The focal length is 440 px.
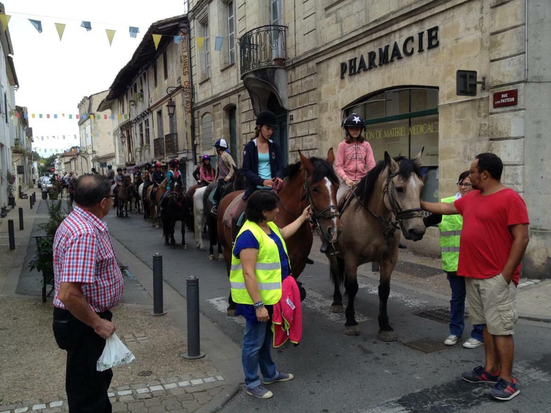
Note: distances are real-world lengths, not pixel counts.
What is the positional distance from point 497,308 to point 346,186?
309 centimetres

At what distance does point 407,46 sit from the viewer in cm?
977

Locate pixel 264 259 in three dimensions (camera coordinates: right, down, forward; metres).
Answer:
(-0.09, 0.43, 3.55)

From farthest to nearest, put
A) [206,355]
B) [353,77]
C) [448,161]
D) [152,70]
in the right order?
1. [152,70]
2. [353,77]
3. [448,161]
4. [206,355]

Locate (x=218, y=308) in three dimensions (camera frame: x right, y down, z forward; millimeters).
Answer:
(-825, 1487, 6434)

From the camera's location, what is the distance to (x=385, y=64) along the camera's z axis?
10.4 m

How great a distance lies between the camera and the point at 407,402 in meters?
3.70

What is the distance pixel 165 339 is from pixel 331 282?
280 centimetres

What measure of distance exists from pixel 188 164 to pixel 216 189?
48.2 feet

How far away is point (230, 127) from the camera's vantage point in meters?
19.6

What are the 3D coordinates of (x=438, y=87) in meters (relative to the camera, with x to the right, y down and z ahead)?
(3.38, -2.47, 9.18)

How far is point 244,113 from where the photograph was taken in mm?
17531

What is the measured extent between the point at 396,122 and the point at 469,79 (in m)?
2.79

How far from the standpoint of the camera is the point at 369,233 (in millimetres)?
5195

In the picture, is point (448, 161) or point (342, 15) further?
point (342, 15)

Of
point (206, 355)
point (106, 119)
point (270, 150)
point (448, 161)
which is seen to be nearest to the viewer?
point (206, 355)

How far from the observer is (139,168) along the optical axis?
28.7 metres

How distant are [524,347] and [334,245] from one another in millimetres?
2311

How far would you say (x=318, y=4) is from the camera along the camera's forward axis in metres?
12.5

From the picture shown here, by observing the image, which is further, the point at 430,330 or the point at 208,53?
the point at 208,53

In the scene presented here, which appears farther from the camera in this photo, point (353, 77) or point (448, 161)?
point (353, 77)

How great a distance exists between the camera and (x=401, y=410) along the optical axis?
3.56 meters

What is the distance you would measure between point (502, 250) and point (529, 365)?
155 centimetres
